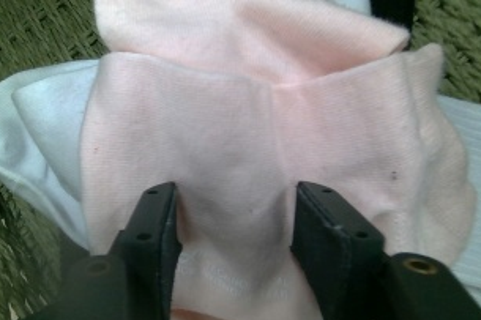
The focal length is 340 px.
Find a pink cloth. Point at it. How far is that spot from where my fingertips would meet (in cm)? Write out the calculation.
Where the fingertips would meet: at (233, 208), depth: about 11.2 cm
Pink cloth: at (259, 95), depth: about 10.5 cm
Forward = object depth - fingertip depth = 10.5 - 11.2 = -0.7 cm
Right of the fingertips: about 0.7 cm
Down from the fingertips: about -3.5 cm
Distance = sqrt(forward^2 + right^2 + down^2) = sqrt((-0.7)^2 + 0.7^2 + (-3.5)^2) = 3.6 cm
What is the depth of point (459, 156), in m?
0.099
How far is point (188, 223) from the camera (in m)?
0.100
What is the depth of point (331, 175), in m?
0.090
